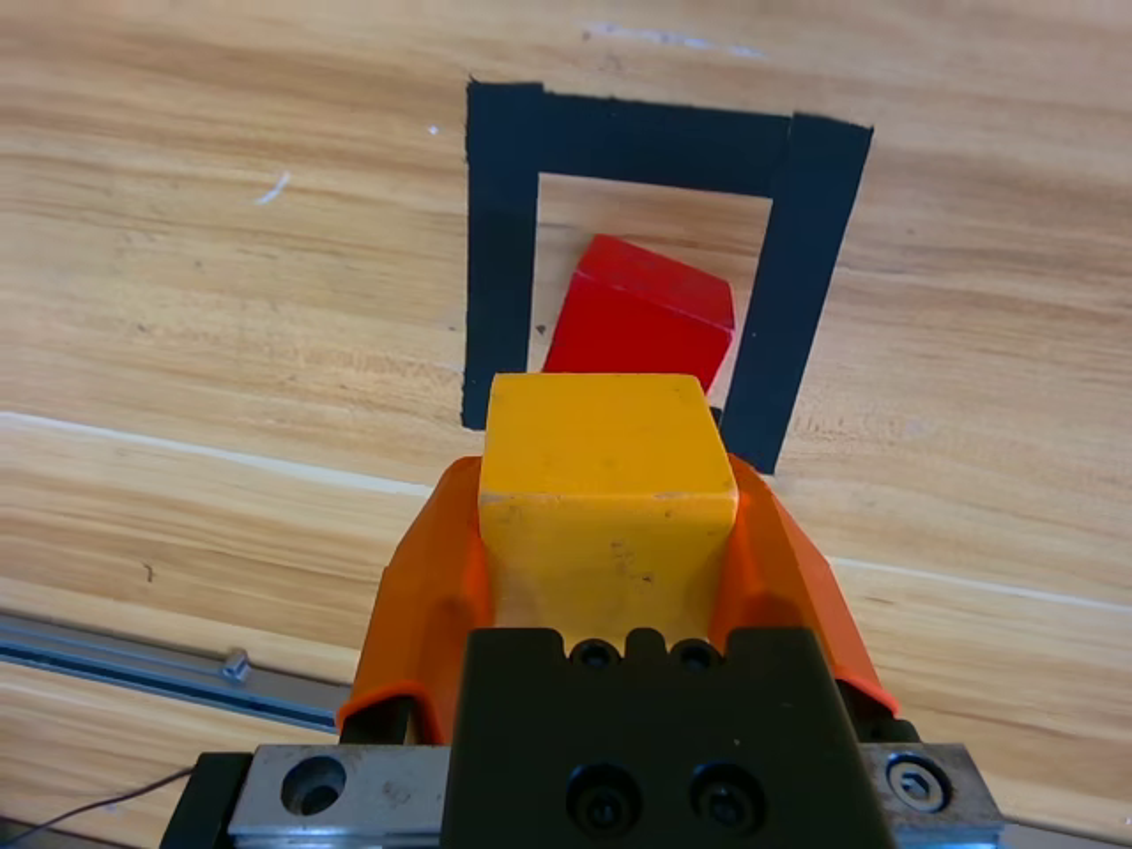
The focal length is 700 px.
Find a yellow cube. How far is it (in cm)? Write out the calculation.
Location: (607, 481)
Endpoints: (480, 510), (734, 510)
Span in the image = 734 - 480 = 254 px
Physical span ≈ 4.2 cm
Distance = focal length * physical span / span in the image = 700 * 4.2 / 254 = 11.6 cm
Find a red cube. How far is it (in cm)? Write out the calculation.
Location: (642, 313)
Endpoints: (567, 300), (725, 350)
Span in the image = sqrt((725 - 567)^2 + (350 - 300)^2) = 166 px
Physical span ≈ 3.8 cm
Distance = focal length * physical span / span in the image = 700 * 3.8 / 166 = 16.0 cm
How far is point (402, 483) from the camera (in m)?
0.247
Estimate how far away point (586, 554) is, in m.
0.120
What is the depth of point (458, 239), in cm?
20.0
